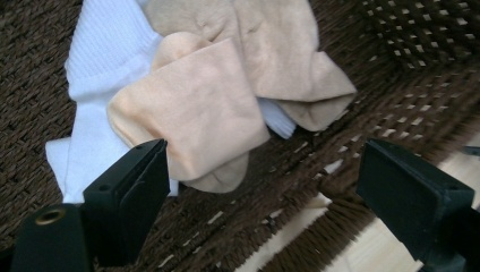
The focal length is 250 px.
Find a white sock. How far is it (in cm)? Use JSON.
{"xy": [116, 41], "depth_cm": 16.8}
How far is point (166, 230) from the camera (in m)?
0.200
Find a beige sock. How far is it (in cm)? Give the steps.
Location: (190, 105)
Endpoints: (153, 71), (254, 148)
Size in pixels = √((254 - 153)² + (148 - 71)²) = 127 px
True size ≈ 8.9 cm
Depth = focal length · true size / size in pixels = 250 · 8.9 / 127 = 17.5 cm
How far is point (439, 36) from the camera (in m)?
0.183
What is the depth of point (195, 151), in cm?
17.5
